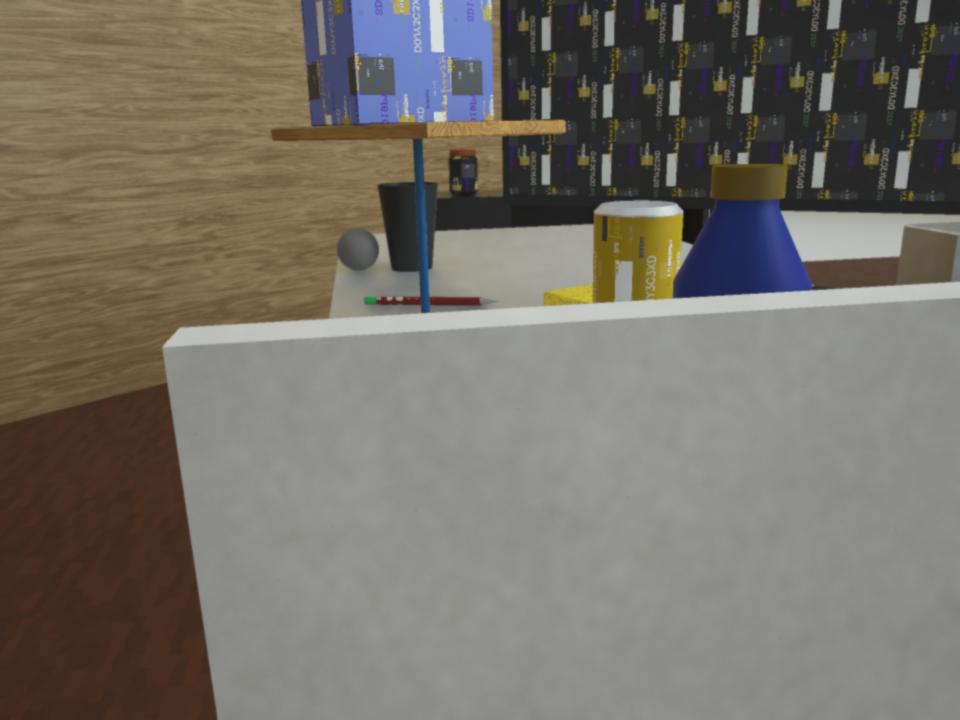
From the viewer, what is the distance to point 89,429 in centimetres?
275.6

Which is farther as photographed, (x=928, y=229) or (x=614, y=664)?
(x=928, y=229)

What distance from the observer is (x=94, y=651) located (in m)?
1.560

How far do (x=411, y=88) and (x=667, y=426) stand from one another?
292 mm

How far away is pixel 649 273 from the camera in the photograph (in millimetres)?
453

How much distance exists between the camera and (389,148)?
3.888m

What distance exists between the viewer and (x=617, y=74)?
778 millimetres

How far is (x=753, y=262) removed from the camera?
31.3 cm

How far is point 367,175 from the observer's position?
381.9cm

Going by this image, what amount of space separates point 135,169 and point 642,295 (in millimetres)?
3016

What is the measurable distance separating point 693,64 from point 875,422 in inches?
23.73

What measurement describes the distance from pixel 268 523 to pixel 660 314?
0.397 ft

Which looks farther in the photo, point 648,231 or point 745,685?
point 648,231

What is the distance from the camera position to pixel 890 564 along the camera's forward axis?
9.63 inches

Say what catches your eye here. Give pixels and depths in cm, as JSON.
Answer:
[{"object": "monitor", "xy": [734, 101], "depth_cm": 73.4}, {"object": "pen", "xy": [433, 300], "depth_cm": 82.3}]

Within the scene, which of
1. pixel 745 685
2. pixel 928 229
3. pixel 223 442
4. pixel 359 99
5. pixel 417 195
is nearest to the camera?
pixel 223 442

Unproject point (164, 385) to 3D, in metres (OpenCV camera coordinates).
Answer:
(-1.321, 0.107, 3.223)

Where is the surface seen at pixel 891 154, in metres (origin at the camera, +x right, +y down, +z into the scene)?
(0.367, -0.183, 0.686)
